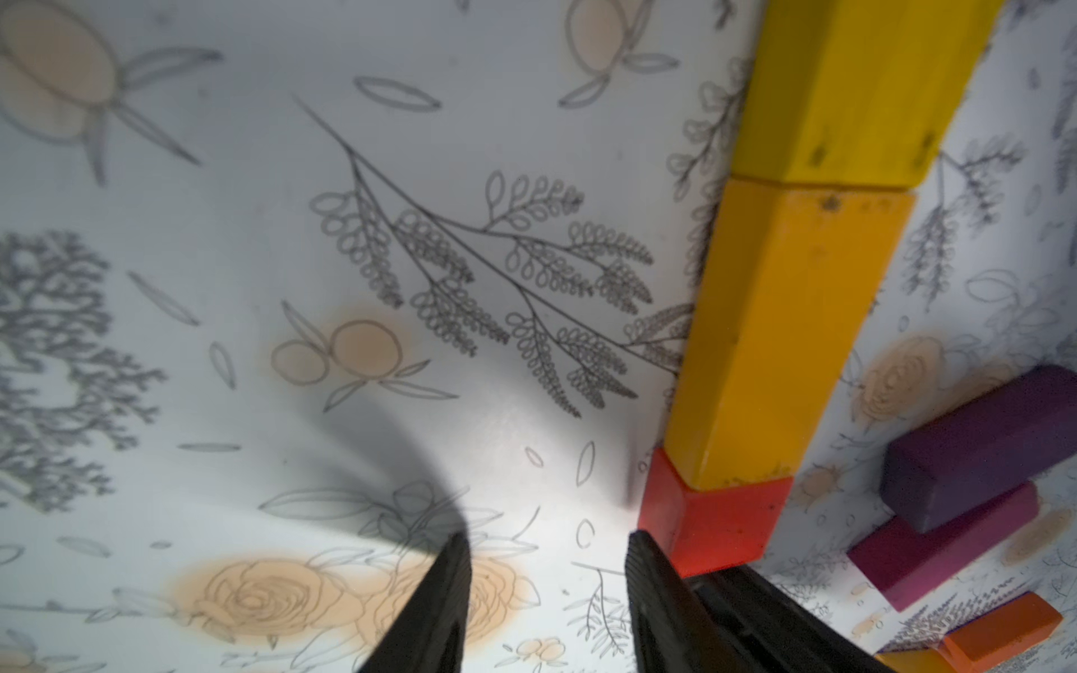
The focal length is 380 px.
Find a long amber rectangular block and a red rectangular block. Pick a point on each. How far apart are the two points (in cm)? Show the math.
Long amber rectangular block: at (787, 302), depth ≈ 6.6 cm
Red rectangular block: at (716, 519), depth ≈ 9.0 cm
Difference in the image plane ≈ 4.6 cm
Depth difference = 9.0 − 6.6 = 2.4 cm
Total distance = √(difference in the image plane² + depth difference²) = √(4.6² + 2.4²) = 5.2 cm
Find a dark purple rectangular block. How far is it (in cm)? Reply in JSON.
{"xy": [984, 442], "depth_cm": 11.2}
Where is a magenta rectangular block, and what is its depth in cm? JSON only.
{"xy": [944, 542], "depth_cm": 13.2}
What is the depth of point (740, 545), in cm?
9.7
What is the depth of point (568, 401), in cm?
8.3
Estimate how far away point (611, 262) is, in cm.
7.1
